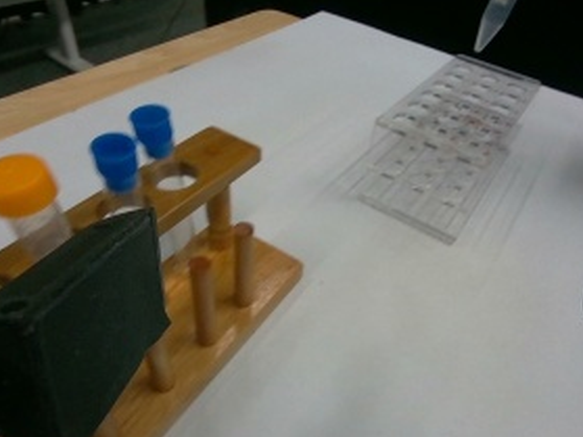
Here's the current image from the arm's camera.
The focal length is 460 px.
Operator: Which of these is closer to the viewer: the spot at pixel (554, 44) or the spot at pixel (95, 210)?
Robot: the spot at pixel (95, 210)
Operator: Judging from the image, how far is the spot at pixel (540, 224) from the spot at pixel (287, 72)? [inches]
Robot: 12.1 in
Operator: Order the spot at pixel (540, 224) and the spot at pixel (266, 362) by distance to the camera: which is closest?
Robot: the spot at pixel (266, 362)
Operator: The spot at pixel (272, 406) from the spot at pixel (266, 362), distance? [inches]
Robot: 1.0 in
